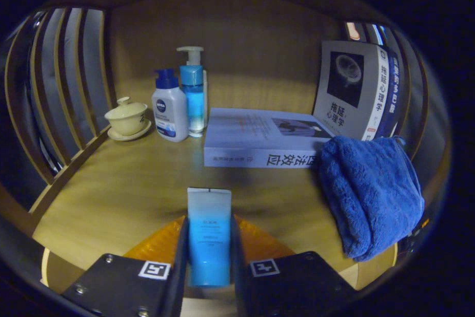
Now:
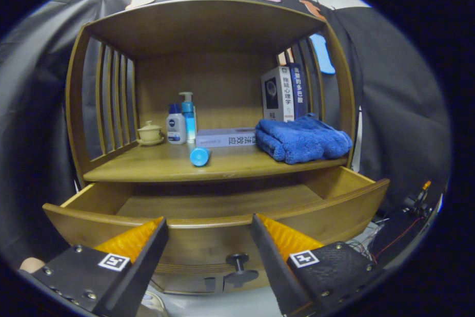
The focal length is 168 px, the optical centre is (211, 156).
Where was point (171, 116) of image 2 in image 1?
[160, 93]
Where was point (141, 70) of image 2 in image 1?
[116, 20]
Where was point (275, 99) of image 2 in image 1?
[355, 91]
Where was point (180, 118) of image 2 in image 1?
[175, 98]
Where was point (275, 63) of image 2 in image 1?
[342, 30]
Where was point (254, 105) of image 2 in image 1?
[305, 80]
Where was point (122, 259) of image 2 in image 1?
on the gripper
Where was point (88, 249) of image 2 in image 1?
on the gripper
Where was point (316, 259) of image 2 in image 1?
on the gripper
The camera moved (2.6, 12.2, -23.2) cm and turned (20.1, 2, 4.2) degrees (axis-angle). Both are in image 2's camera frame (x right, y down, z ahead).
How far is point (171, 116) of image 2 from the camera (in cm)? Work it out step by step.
In image 1: (160, 93)
Lens distortion: too large to triangulate
Estimated depth ≈ 48.7 cm
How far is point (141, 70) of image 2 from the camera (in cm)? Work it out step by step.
In image 1: (116, 20)
Lens distortion: too large to triangulate
Estimated depth ≈ 51.7 cm
